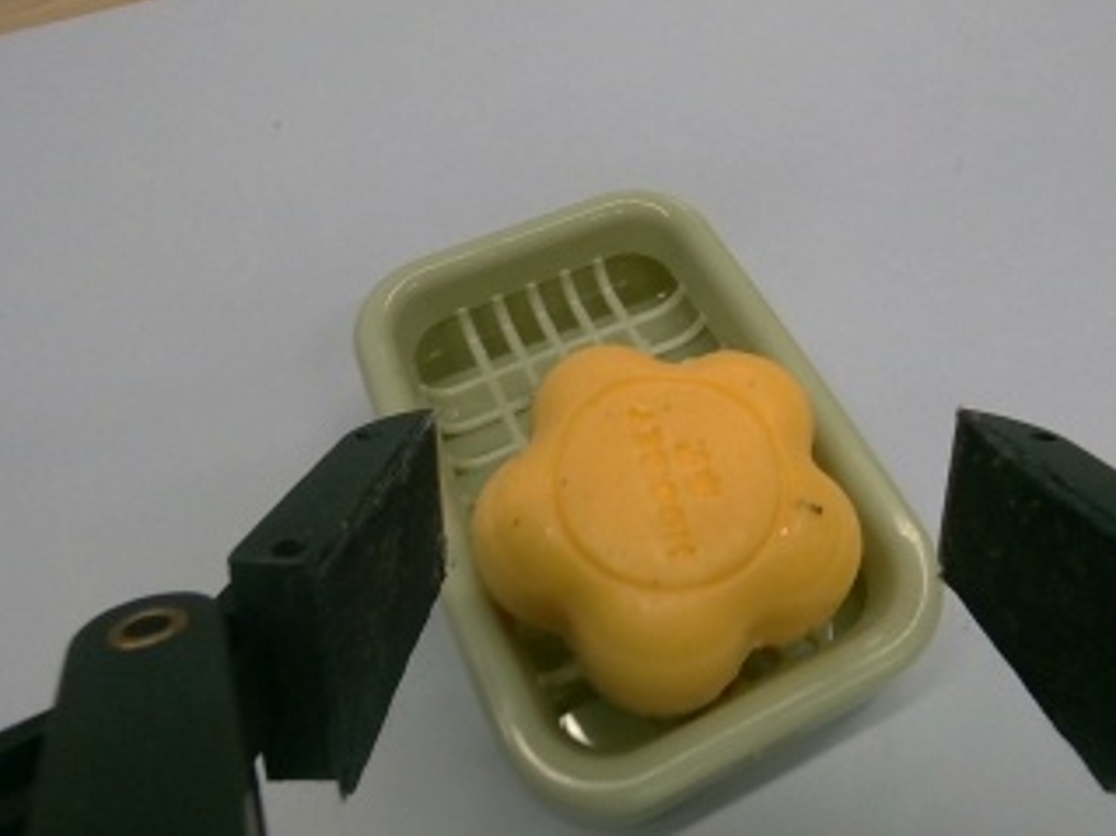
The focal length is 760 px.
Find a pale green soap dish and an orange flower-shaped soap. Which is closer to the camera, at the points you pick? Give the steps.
Pale green soap dish: at (449, 295), depth ≈ 17.4 cm
Orange flower-shaped soap: at (669, 522), depth ≈ 11.9 cm
Comparison: 11.9 < 17.4
Answer: orange flower-shaped soap
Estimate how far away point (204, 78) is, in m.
0.252
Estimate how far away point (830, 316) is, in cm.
20.1
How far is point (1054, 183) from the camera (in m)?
0.223
